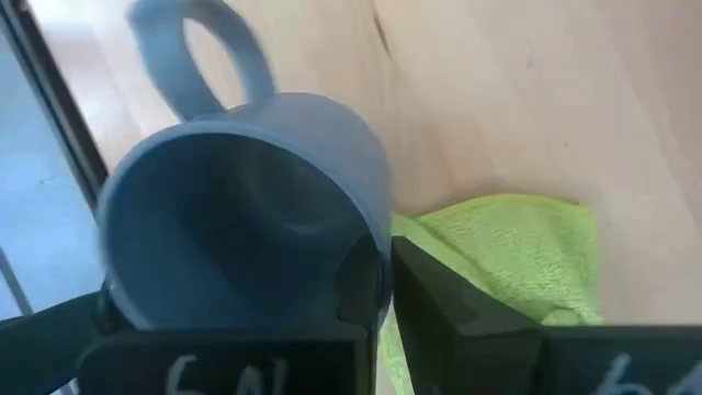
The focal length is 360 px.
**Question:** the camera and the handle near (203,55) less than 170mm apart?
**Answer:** No

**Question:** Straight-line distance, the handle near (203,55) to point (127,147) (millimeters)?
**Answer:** 100mm

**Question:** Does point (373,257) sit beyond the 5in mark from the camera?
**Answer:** No

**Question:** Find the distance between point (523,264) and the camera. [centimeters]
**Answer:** 19cm

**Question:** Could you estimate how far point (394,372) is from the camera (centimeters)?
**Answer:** 22cm

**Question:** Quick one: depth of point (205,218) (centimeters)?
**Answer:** 14cm

